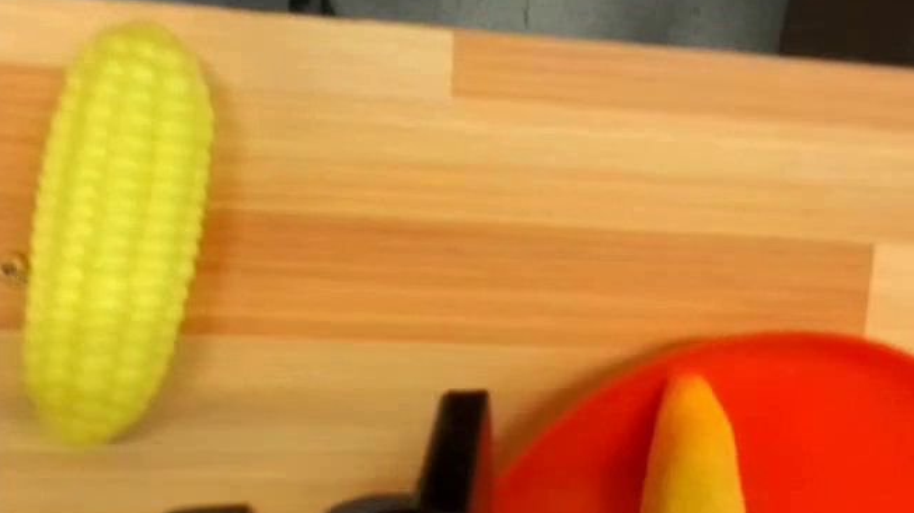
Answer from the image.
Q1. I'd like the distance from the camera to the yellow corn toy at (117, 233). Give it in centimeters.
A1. About 21.8 cm

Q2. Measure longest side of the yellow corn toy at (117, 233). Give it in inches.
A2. About 3.7 in

